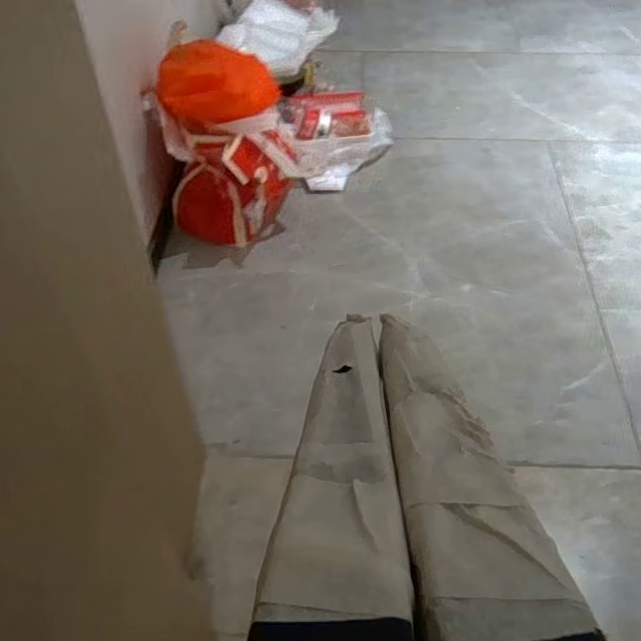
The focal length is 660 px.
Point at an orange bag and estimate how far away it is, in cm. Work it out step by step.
Location: (217, 88)
Edges: (157, 97), (265, 66)
Size in pixels = √((265 - 157)² + (97 - 66)²) = 112 px
Real size ≈ 17.6 cm
Distance from the camera = focal length · real size / size in pixels = 660 · 17.6 / 112 = 103.7 cm
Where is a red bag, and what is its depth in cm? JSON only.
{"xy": [234, 184], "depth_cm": 110.8}
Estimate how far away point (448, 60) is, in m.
1.629
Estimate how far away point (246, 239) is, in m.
1.181
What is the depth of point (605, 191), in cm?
128.3
